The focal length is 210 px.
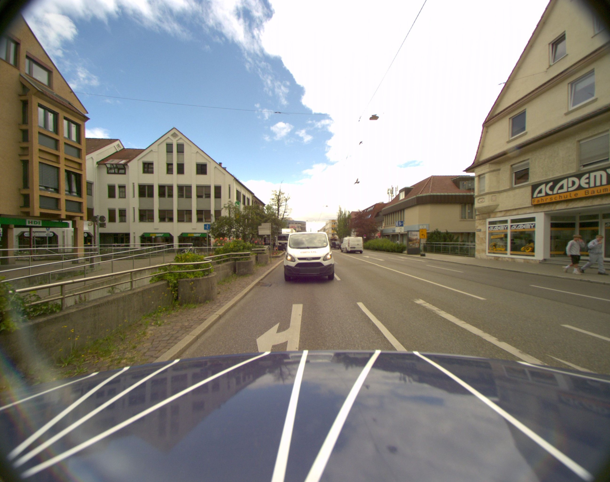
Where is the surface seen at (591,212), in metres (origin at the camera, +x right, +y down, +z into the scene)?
(13.94, -1.52, 10.45)

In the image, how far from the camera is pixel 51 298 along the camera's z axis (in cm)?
266

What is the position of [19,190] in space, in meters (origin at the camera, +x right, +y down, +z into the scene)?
(-15.53, -2.83, 11.60)

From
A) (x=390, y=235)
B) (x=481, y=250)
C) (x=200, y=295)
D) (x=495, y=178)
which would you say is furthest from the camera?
(x=390, y=235)

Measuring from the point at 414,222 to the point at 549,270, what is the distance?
22.9 m

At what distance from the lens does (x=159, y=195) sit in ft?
95.7

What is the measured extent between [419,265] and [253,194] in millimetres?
33178

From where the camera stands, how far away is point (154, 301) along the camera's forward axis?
4.33 metres

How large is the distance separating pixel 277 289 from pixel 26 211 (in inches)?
596

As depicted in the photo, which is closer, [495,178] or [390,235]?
[495,178]

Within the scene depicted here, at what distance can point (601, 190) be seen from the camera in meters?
9.68

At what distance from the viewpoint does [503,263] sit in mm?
14244

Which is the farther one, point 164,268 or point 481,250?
point 481,250

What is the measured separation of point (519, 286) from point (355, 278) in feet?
18.7

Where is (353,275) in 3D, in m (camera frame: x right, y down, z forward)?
(2.24, 1.53, 10.11)

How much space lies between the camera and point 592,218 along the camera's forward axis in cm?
1217

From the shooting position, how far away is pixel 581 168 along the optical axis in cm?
1065

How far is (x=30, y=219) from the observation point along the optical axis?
13.4 metres

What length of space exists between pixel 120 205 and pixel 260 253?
28020 mm

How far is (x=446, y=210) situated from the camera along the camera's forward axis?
30375 mm

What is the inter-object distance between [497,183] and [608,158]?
208 inches

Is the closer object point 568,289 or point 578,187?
point 568,289

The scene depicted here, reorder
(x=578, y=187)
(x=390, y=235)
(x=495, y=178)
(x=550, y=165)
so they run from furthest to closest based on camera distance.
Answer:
(x=390, y=235) → (x=495, y=178) → (x=550, y=165) → (x=578, y=187)
